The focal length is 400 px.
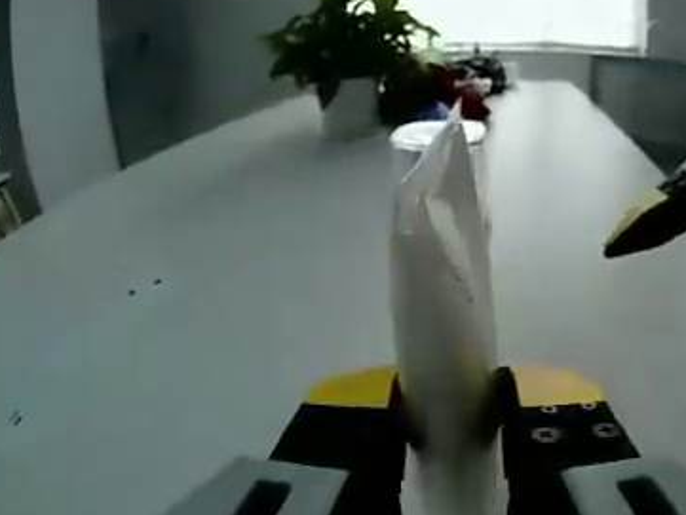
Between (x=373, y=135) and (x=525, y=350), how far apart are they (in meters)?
0.684

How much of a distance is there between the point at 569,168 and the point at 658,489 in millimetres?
601

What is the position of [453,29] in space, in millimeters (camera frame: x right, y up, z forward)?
(550, 1222, 1850)

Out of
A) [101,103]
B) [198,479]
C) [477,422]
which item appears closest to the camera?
[477,422]

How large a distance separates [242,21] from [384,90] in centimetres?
184.7

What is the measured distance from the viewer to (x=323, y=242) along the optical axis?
448 millimetres

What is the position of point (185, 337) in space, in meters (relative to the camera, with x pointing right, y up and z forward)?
(-0.141, -0.072, 0.332)

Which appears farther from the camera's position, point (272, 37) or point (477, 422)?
point (272, 37)

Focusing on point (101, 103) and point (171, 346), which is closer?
point (171, 346)

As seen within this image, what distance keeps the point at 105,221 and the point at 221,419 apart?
0.522 m

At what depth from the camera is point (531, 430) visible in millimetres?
73

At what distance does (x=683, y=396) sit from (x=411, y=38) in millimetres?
855

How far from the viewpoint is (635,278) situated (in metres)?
0.288

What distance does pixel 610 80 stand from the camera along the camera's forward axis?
40.62 inches

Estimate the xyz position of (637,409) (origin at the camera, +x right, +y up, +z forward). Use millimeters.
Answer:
(169, -102, 185)

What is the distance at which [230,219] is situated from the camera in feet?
1.787

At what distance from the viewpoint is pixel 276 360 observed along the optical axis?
0.296 m

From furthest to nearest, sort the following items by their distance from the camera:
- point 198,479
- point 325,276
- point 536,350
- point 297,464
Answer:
point 325,276 → point 536,350 → point 198,479 → point 297,464

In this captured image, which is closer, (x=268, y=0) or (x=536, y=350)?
(x=536, y=350)

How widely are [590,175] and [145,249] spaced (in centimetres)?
63.4

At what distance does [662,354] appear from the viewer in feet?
0.692

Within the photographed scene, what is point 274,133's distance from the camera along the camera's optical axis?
101.4 centimetres

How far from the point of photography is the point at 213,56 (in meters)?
2.351
